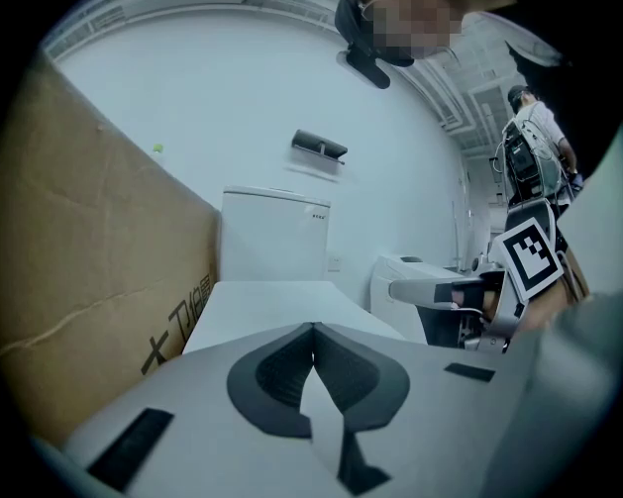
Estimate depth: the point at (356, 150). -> approximately 83.5cm
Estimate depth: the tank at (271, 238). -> approximately 44.6cm
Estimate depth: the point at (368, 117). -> approximately 86.0cm
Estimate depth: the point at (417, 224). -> approximately 116.5cm
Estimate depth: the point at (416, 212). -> approximately 114.9cm
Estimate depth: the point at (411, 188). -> approximately 110.0cm
